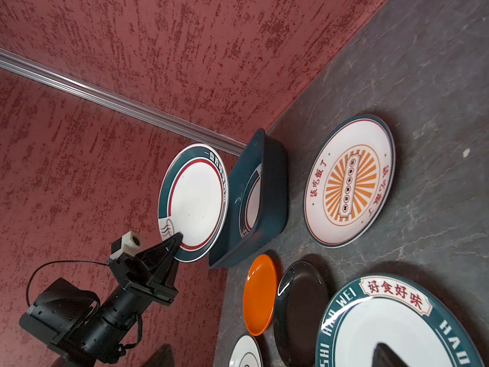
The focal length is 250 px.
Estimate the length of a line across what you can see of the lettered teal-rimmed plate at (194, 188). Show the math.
Actual size ~ 18.2 cm
Edge pixels: (185, 261), (200, 144)
Apparent size = sqrt((200 - 185)**2 + (261 - 144)**2) = 118 px
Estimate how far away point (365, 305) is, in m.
0.285
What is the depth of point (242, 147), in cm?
91.1
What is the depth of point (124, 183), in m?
0.743
